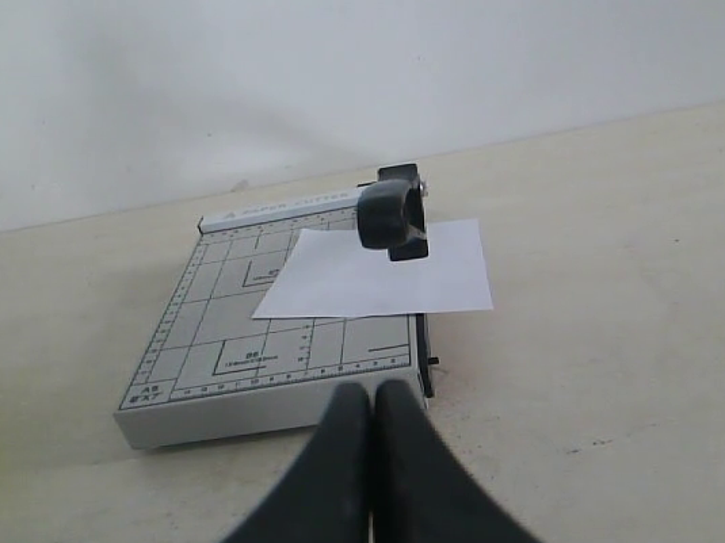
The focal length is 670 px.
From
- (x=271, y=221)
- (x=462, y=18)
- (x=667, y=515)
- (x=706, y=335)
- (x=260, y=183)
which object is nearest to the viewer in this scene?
(x=667, y=515)

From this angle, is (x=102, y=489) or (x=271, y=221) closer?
(x=102, y=489)

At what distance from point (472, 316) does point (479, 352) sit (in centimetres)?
3.8

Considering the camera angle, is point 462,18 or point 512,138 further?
point 512,138

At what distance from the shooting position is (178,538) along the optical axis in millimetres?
356

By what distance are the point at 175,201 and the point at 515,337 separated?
45.0cm

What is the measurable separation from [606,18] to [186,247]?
1.440ft

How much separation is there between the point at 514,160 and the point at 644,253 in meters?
0.200

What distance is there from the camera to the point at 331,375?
14.73 inches

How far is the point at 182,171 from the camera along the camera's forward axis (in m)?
0.712

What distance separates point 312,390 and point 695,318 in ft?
0.759

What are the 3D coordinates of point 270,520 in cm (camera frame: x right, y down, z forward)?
(-1.0, 2.7, 7.5)

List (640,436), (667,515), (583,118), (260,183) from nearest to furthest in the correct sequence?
(667,515), (640,436), (583,118), (260,183)

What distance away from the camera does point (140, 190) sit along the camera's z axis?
72.9 centimetres

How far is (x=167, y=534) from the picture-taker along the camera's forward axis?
36.0 centimetres

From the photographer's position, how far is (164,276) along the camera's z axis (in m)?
0.595

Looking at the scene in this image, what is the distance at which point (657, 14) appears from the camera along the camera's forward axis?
0.590m

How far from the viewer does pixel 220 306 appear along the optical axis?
460mm

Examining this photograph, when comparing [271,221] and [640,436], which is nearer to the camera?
[640,436]

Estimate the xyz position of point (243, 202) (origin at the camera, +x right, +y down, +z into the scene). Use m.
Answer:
(-0.124, -0.072, 0.695)

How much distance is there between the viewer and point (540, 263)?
1.582ft

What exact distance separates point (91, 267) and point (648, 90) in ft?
1.826

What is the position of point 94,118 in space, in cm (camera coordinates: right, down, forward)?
(-27.1, -15.5, 68.0)
